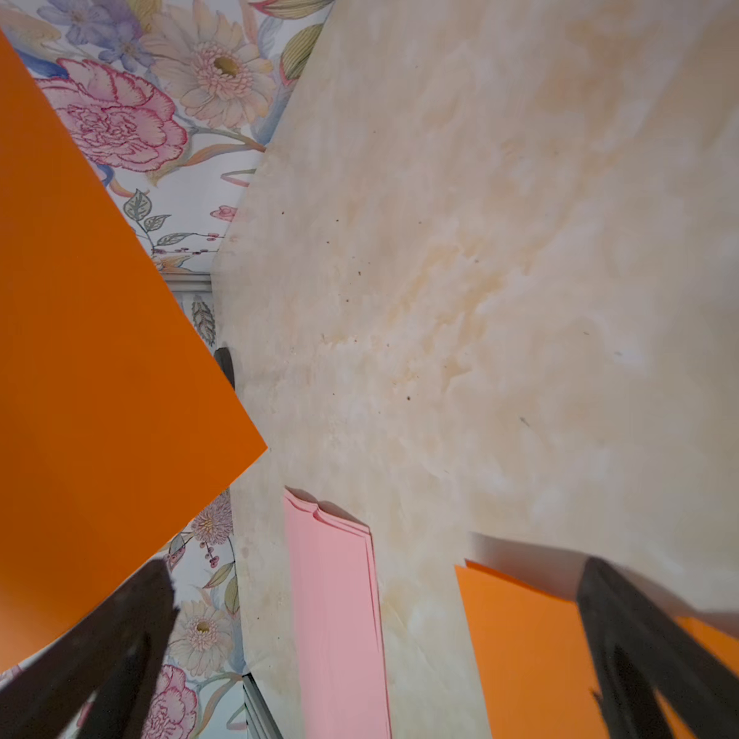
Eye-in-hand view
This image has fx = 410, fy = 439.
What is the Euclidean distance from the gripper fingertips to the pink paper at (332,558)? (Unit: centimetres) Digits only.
31.3

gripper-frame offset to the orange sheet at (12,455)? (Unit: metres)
0.158 to the left, then 0.029 down, then 0.078 forward

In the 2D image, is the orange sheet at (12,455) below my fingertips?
nope

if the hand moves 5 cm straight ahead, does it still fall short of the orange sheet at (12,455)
yep

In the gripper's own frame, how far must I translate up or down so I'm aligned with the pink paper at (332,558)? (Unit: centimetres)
23.8 down

